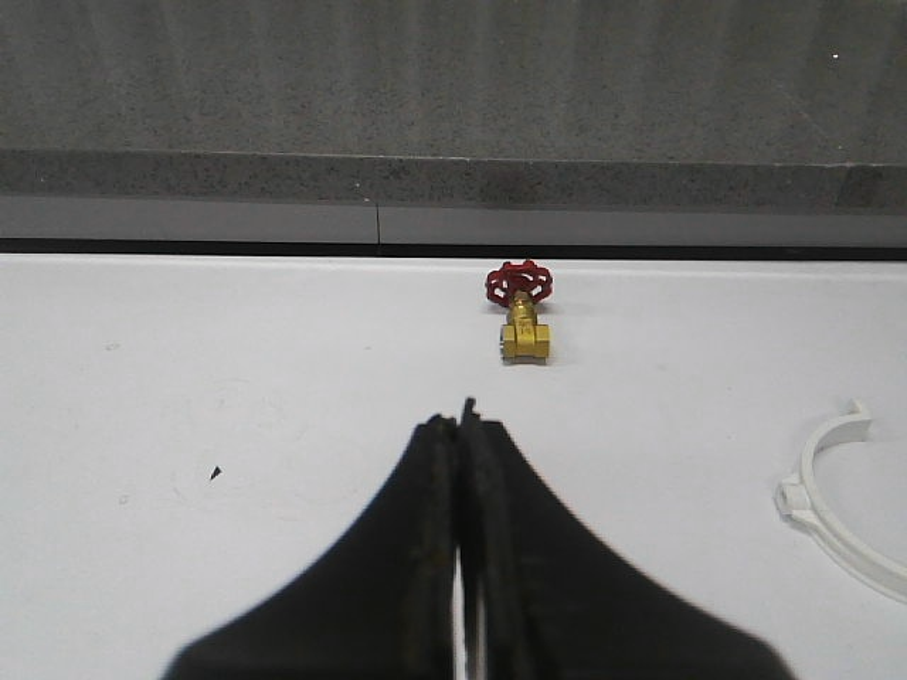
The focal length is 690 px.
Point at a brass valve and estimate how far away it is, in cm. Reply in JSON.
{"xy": [515, 286], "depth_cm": 52.8}
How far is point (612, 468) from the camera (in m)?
0.431
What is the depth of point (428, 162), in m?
0.539
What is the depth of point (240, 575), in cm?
37.1
